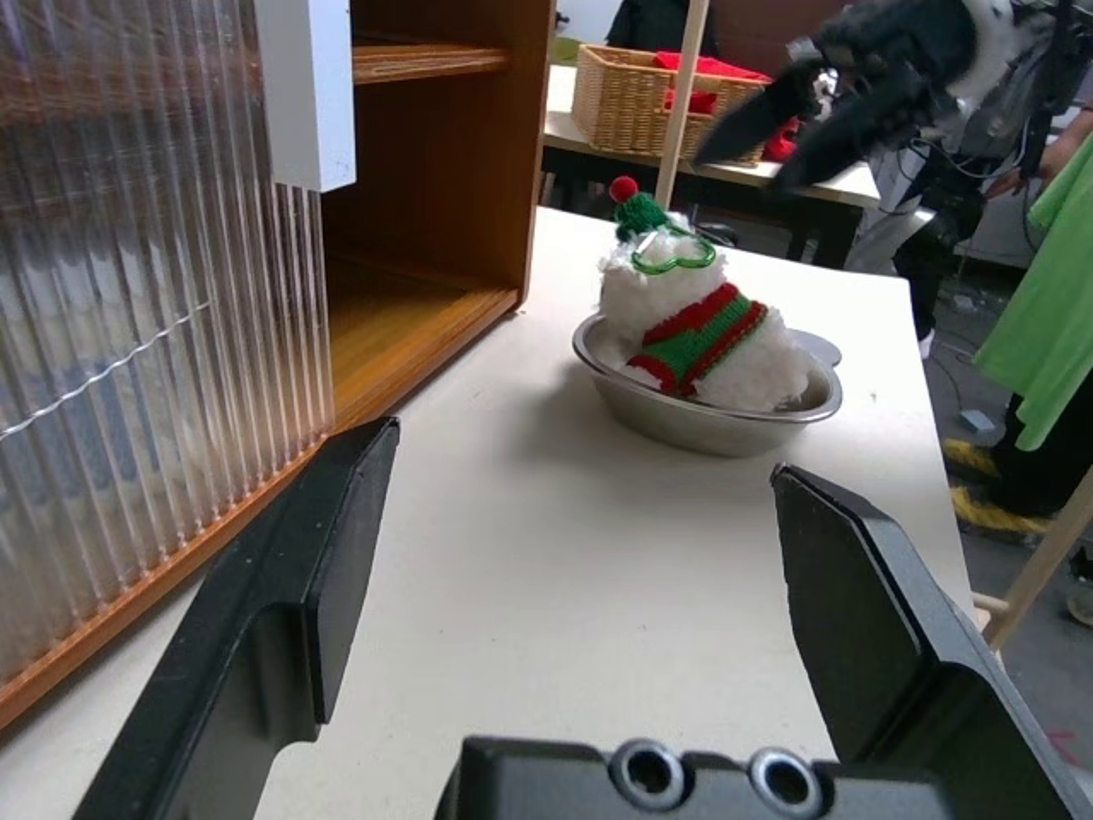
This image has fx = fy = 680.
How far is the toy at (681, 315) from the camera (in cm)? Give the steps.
Physical span ≈ 7.3 cm
Edge pixels: (625, 374), (723, 272)
Span in pixels = √((723 - 625)² + (374 - 272)²) = 141 px
Distance = focal length × physical span / span in pixels = 680 × 7.3 / 141 = 35.2 cm
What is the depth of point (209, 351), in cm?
21.2
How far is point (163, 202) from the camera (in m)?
0.18
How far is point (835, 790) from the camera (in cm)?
6.1
